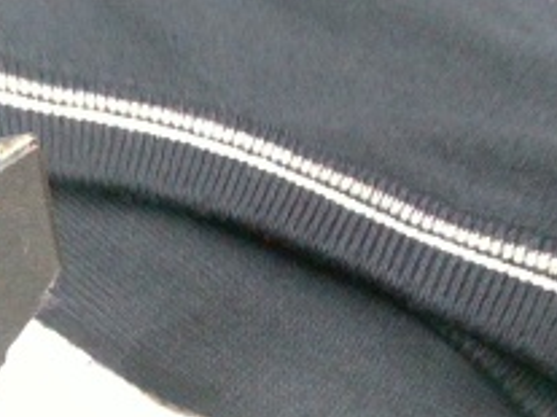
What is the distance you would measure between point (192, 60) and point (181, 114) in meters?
0.04

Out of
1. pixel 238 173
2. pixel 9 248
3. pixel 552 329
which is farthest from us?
pixel 238 173

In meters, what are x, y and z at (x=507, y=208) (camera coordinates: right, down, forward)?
(0.047, 0.000, 0.117)

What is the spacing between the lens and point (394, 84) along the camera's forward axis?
6.27 inches

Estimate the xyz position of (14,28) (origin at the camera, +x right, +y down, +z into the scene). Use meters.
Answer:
(-0.065, -0.044, 0.146)

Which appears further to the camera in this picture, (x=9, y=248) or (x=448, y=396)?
(x=448, y=396)

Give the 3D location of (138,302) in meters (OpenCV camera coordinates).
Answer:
(-0.022, 0.015, 0.096)

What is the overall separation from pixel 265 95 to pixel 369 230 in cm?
5.7

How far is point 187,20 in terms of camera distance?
0.17 meters

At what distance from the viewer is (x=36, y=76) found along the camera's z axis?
0.12 m

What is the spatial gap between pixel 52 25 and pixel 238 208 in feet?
0.26

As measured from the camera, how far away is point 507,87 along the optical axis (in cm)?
15.8

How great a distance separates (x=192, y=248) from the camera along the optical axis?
0.11 metres

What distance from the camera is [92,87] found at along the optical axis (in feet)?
0.40

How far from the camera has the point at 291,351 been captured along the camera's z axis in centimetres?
9.3

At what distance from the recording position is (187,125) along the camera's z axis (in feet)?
0.39

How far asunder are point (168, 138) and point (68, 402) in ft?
0.17

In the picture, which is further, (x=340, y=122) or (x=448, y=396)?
(x=340, y=122)

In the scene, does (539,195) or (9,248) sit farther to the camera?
(539,195)

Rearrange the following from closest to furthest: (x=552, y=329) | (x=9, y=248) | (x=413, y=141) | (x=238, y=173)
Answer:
(x=9, y=248)
(x=552, y=329)
(x=238, y=173)
(x=413, y=141)

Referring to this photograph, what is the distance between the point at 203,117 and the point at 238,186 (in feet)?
0.06

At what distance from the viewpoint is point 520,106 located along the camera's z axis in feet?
0.50

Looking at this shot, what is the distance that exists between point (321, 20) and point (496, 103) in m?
0.06
